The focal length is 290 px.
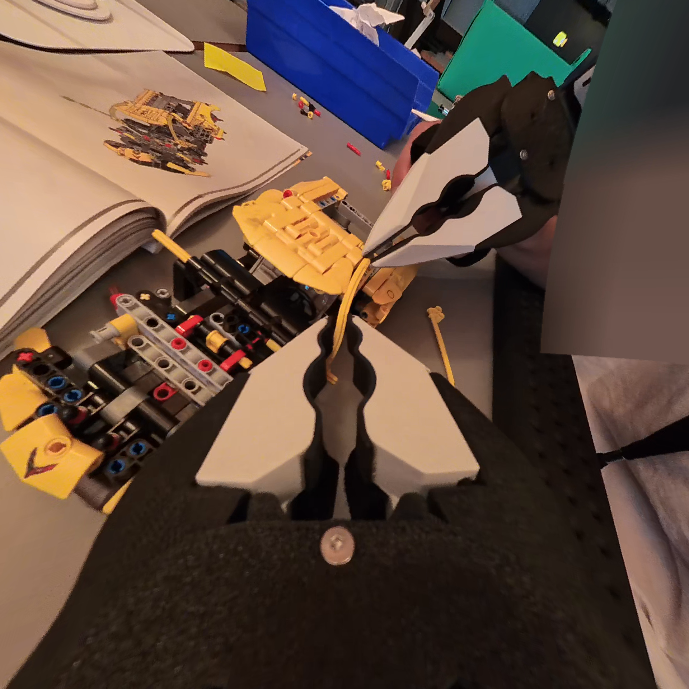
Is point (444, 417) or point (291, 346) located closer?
point (444, 417)

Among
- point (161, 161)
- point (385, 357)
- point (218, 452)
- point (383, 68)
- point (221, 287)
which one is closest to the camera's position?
point (218, 452)

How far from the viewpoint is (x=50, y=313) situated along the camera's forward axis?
13.7 cm

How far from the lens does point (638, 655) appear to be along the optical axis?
158 millimetres

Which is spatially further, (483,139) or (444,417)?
(483,139)

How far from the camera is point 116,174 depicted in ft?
0.61

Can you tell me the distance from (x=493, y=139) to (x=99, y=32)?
408 millimetres

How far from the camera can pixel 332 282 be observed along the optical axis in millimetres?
148

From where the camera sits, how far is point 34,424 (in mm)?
96

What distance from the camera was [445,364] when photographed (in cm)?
24.8

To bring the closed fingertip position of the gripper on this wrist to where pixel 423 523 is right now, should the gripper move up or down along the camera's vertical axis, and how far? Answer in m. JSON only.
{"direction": "down", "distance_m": 0.047}

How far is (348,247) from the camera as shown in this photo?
0.17 metres

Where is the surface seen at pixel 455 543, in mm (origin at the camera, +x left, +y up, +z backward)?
(-19, -34, -50)

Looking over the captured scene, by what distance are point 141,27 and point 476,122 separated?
1.420 feet

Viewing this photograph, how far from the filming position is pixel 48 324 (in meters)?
0.14

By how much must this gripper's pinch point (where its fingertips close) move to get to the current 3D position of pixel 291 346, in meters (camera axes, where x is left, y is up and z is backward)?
(0.020, -0.015, 0.045)

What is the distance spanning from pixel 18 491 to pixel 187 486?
0.10 m

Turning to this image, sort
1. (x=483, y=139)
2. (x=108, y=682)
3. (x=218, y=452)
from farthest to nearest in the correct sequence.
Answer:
1. (x=483, y=139)
2. (x=218, y=452)
3. (x=108, y=682)

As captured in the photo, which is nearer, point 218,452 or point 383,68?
point 218,452

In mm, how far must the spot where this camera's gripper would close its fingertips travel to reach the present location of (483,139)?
133

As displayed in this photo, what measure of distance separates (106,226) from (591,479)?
1.170 feet

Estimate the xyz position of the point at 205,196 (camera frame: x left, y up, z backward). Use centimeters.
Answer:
(10.1, 10.7, -21.0)

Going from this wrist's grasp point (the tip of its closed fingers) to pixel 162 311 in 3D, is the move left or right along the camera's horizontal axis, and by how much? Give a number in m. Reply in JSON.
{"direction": "left", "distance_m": 0.085}

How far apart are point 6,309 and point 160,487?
121 millimetres

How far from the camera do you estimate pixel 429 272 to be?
1.088 feet

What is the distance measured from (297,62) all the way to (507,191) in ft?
1.51

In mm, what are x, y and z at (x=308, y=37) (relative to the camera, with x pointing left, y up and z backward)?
(51, 441, -416)
